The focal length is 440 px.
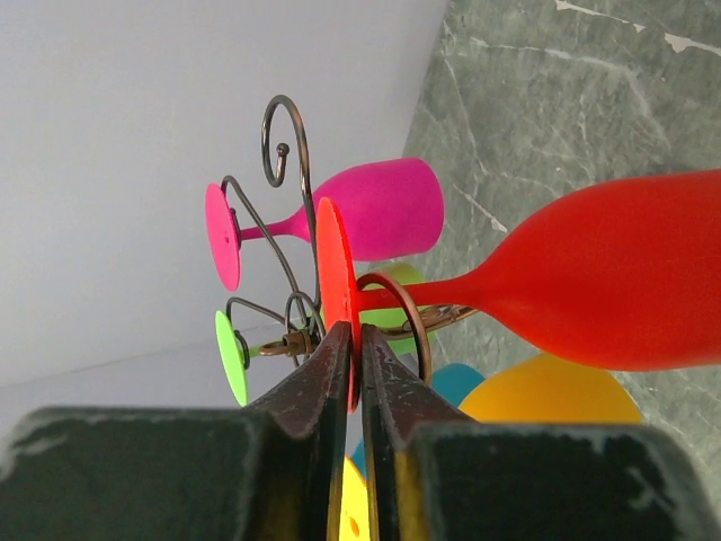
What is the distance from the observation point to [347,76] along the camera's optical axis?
54.4 cm

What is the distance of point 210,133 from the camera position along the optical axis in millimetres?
505

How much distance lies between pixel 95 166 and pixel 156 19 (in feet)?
0.53

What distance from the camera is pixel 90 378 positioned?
1.975ft

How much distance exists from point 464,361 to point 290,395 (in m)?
0.56

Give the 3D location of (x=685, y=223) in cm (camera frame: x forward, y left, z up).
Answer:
(19.1, -14.3, 2.2)

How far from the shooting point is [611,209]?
0.647 feet

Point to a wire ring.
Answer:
(412, 321)

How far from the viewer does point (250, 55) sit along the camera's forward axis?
1.555ft

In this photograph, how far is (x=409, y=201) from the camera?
13.06 inches

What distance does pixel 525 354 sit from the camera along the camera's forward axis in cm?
51.7

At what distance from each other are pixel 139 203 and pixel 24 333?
0.726 feet

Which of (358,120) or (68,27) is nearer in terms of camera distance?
(68,27)

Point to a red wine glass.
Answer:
(608,283)

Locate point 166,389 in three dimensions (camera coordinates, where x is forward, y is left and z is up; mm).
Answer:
(612, 270, -162)

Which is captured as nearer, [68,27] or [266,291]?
[68,27]

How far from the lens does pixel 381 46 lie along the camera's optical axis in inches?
21.31

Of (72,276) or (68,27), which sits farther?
(72,276)

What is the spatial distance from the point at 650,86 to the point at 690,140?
0.188 feet
